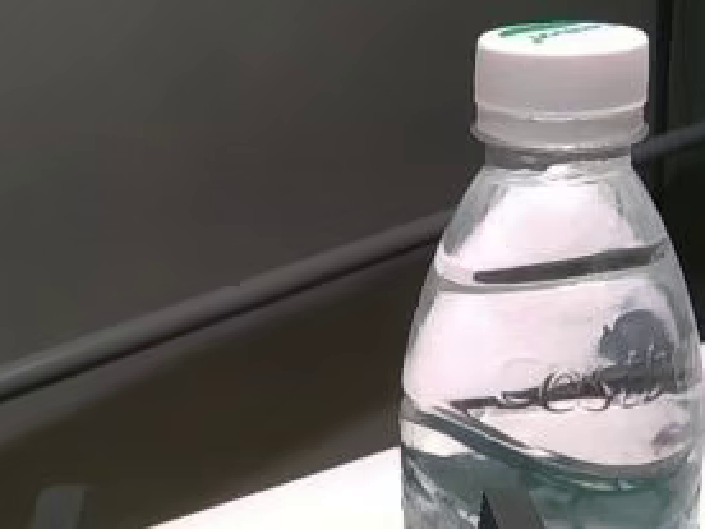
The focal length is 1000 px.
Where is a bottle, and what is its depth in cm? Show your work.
Pixel: (550, 371)
Endpoints: (402, 378), (703, 378)
Apparent span = 703 - 402 = 301 px
Actual span ≈ 5.9 cm
Distance from the camera = focal length × actual span / apparent span = 1000 × 5.9 / 301 = 19.6 cm
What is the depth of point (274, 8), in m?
0.929
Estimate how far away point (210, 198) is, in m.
0.943
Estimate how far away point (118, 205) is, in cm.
89.3
